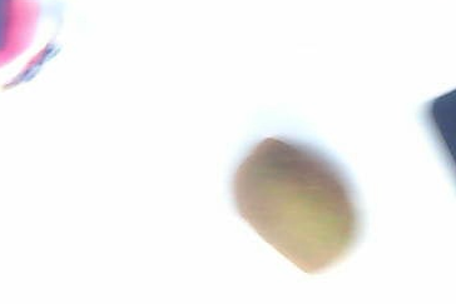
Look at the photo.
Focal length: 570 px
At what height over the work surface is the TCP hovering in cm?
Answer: 20
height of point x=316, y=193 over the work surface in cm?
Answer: 5
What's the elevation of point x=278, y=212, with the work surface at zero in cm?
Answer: 5
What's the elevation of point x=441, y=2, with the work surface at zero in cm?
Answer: 0
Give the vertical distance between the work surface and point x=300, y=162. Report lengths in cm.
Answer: 4
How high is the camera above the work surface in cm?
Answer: 30
